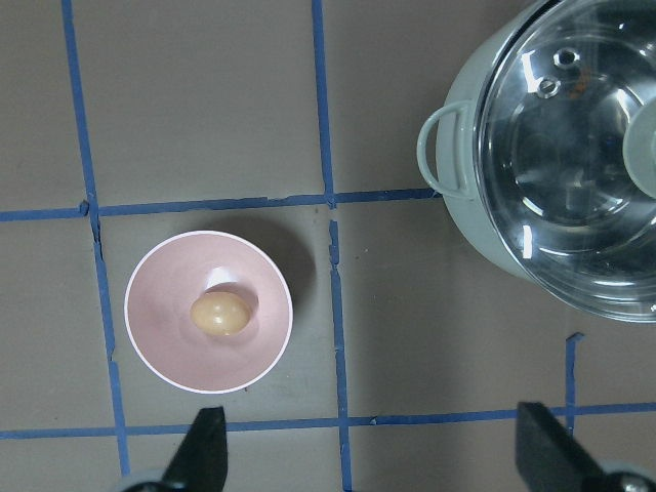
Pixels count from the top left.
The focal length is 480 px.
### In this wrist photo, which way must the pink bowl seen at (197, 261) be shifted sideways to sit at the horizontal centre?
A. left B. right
B

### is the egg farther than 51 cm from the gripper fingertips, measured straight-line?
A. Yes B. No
B

